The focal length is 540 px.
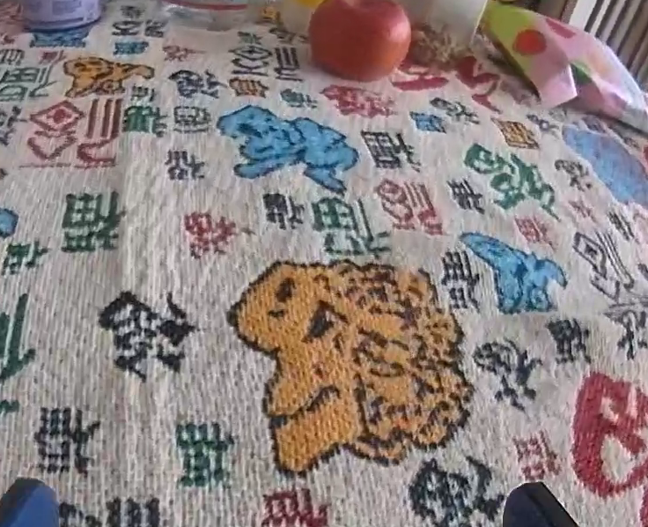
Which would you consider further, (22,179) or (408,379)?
(22,179)

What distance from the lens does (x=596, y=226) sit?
312 millimetres

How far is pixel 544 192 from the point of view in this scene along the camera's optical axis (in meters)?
0.323

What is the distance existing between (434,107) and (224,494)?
30.3cm

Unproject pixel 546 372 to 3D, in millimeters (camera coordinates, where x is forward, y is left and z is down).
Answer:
(217, -96, 44)

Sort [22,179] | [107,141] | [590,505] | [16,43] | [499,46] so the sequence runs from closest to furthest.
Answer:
[590,505] → [22,179] → [107,141] → [16,43] → [499,46]

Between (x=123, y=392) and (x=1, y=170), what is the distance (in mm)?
141

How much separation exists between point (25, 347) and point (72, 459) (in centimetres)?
4.7

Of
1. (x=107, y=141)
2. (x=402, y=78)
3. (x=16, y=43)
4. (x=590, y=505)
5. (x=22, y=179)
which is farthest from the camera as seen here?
(x=402, y=78)

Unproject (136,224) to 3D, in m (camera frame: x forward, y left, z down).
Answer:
(0.217, 0.078, -0.017)

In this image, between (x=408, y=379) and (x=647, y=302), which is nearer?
(x=408, y=379)

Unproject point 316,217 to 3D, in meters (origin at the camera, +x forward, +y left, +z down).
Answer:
(0.250, 0.003, -0.021)

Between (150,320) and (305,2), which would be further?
(305,2)

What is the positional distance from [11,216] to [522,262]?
241 mm

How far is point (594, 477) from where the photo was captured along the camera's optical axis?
0.605 ft

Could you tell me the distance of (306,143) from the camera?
0.293 m

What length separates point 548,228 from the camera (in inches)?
11.52

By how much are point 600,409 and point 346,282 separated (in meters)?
0.125

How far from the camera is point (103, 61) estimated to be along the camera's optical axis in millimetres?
320

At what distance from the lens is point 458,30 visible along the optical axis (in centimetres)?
41.5

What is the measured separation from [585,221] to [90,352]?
0.286 metres

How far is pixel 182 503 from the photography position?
145 mm

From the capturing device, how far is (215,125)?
282mm
